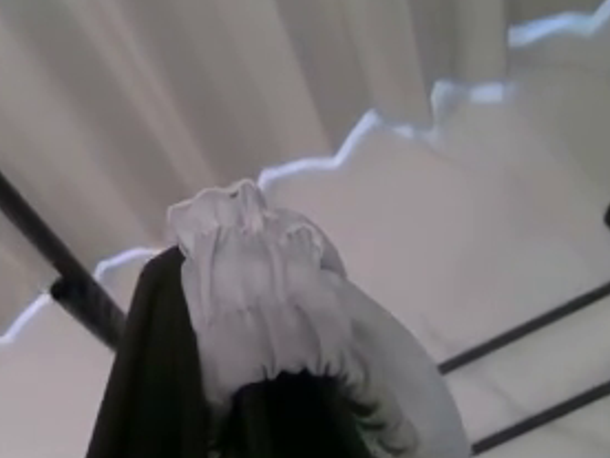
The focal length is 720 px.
Seen from the camera, point (14, 286) lies further off than point (467, 381) by about 0.21 meters.
Of the two, point (440, 330) and point (14, 65), the farther is point (440, 330).
Going straight from point (14, 65) to point (14, 286) covers 0.55 meters.
Relative to the camera, point (553, 337) sits at a depth of 1.28 meters.
In camera coordinates, point (516, 310) has a depth of 1.32 meters.
In camera coordinates, point (582, 189) has a depth of 1.43 meters.
Point (553, 337) and point (582, 189) are 0.30 meters apart.
